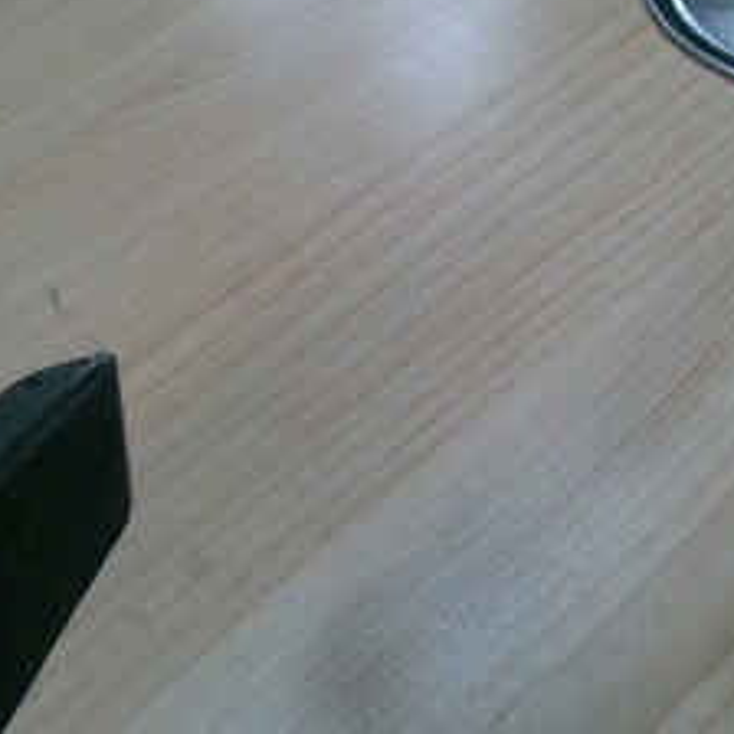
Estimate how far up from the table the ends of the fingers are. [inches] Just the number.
1.9
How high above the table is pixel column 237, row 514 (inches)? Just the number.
0.0
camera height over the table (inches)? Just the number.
5.8
